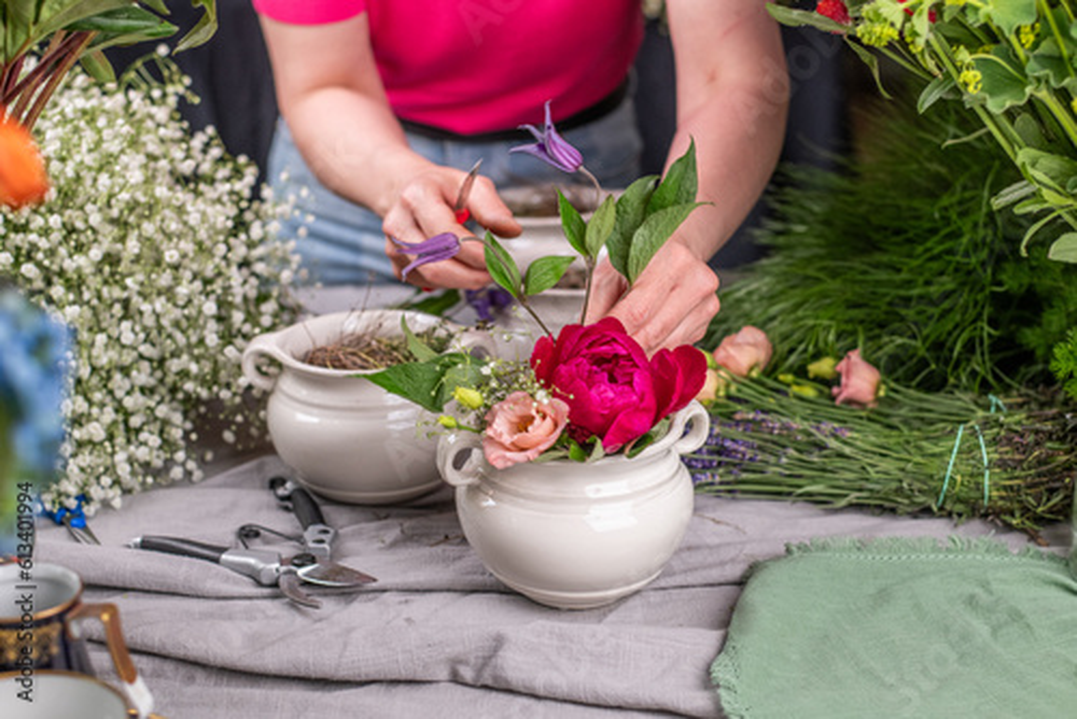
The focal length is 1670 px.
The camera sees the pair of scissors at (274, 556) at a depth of 4.1 ft.
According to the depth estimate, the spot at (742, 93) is 5.4 ft from the camera.
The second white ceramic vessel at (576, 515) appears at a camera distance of 3.8 ft.
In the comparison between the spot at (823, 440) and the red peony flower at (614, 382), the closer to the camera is the red peony flower at (614, 382).
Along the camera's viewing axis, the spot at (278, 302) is 5.3 ft out.
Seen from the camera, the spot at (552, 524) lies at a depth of 3.8 ft.
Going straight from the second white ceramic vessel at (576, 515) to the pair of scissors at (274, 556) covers 0.8 ft.
